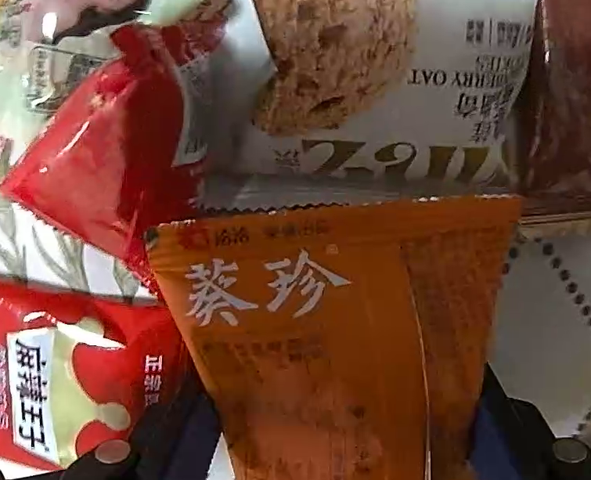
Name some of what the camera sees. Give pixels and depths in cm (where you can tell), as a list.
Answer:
- oat cookie packet [373,13]
- orange snack packet [334,358]: 8.0 cm

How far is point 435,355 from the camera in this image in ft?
0.259

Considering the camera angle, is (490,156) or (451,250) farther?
(490,156)

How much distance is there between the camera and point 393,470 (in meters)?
0.086

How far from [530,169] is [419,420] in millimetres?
59

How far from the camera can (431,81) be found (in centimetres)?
9.5

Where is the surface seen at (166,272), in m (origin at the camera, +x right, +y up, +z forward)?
(-0.022, -0.006, 0.079)

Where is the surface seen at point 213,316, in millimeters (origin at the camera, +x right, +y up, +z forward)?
(-14, -13, 79)

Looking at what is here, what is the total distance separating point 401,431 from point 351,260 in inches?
1.38

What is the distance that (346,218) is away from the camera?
0.073 meters

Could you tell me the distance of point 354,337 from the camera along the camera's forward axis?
0.258 ft

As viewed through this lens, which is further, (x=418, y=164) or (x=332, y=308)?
(x=418, y=164)

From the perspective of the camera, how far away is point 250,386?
0.083 m

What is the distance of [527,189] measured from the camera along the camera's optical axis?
0.319 ft

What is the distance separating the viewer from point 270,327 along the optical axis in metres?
0.079

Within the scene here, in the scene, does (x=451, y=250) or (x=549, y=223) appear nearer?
(x=451, y=250)

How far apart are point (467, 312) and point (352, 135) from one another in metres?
0.044

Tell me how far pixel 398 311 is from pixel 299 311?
16mm
